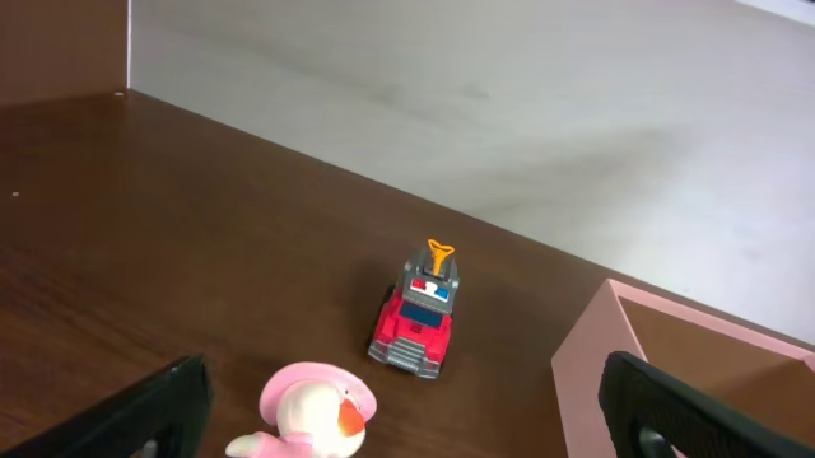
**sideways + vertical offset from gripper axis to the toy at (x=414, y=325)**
Shift 0.2 in to the right and 5.1 in down.

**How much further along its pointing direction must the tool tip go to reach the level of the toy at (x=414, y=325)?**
7.0 in from the fingertips.

